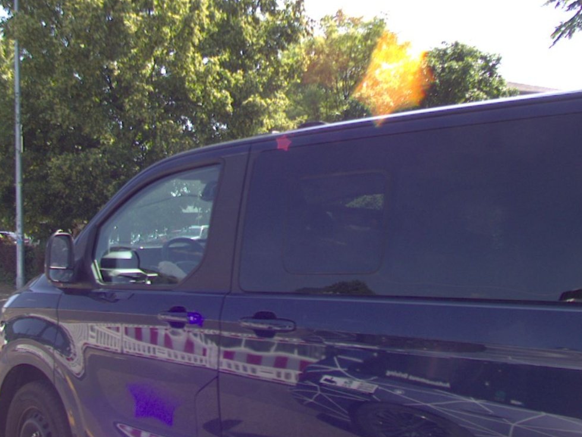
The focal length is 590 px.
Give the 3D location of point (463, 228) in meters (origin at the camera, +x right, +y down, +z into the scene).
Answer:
(0.51, 0.03, 1.84)

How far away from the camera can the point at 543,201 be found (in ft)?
5.36

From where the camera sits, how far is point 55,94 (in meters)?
11.5

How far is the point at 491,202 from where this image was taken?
6.09ft

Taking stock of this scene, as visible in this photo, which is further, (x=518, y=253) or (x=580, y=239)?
(x=580, y=239)

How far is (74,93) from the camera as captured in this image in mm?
11553

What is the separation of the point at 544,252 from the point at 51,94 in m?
11.4

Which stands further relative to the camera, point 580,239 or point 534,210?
point 580,239

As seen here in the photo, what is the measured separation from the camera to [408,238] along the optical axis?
6.22 ft

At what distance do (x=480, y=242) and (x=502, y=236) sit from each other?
0.06 m

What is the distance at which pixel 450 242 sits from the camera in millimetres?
1857

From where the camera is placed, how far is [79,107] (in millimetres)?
11983

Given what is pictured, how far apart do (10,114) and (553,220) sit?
14.0 m

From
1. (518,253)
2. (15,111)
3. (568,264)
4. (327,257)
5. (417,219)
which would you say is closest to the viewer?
(568,264)

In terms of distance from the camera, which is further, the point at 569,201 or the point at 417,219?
the point at 417,219

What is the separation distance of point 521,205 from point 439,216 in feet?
0.77

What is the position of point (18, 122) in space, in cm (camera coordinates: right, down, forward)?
(-640, -219, 1338)

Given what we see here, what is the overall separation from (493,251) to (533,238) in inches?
7.0

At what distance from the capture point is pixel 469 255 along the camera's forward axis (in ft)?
5.81

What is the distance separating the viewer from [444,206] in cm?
191

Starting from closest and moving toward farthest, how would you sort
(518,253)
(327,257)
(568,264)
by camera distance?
(568,264)
(518,253)
(327,257)

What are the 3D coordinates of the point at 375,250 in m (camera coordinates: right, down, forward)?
(0.27, 0.10, 1.98)

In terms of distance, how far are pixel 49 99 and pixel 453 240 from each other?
13.2 metres
